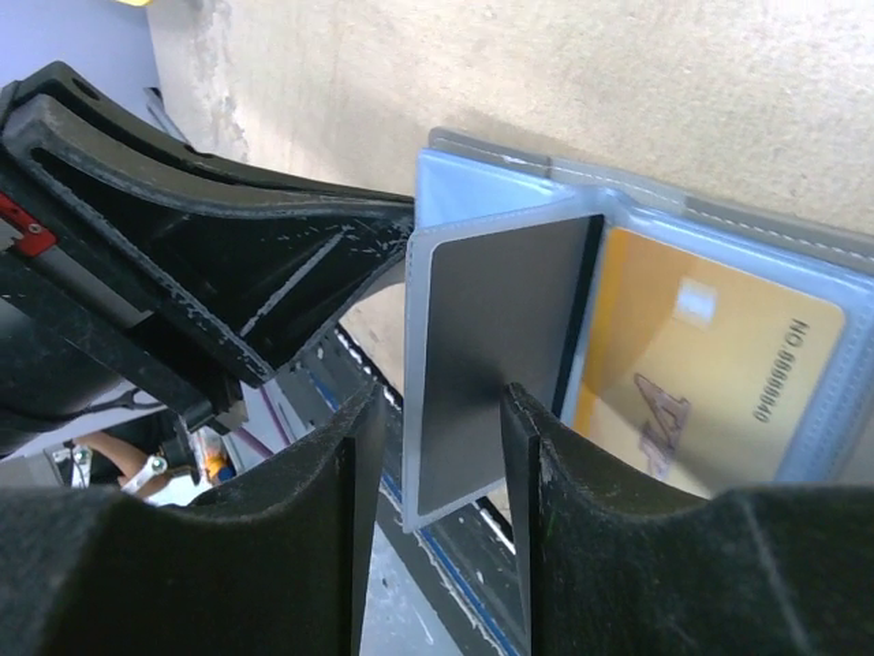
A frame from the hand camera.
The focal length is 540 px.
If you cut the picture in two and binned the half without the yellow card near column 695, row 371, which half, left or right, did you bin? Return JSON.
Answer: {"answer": "left"}
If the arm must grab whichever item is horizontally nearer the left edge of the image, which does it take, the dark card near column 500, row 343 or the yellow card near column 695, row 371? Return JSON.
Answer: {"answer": "the dark card"}
